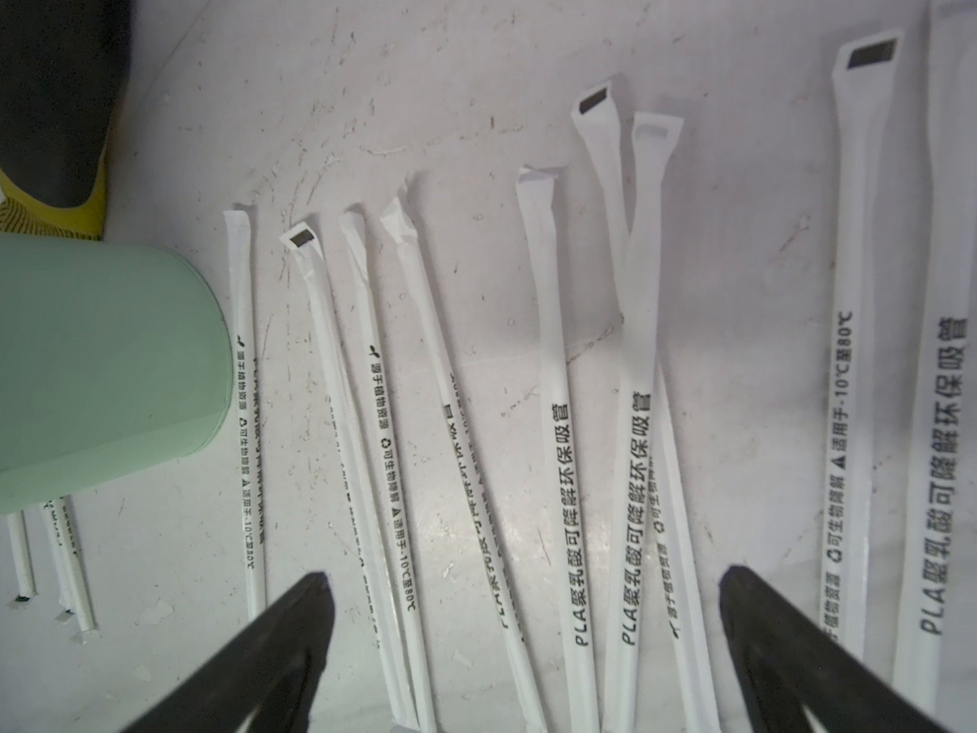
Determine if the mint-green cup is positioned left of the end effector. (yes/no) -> Yes
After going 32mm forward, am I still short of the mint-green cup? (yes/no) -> Yes
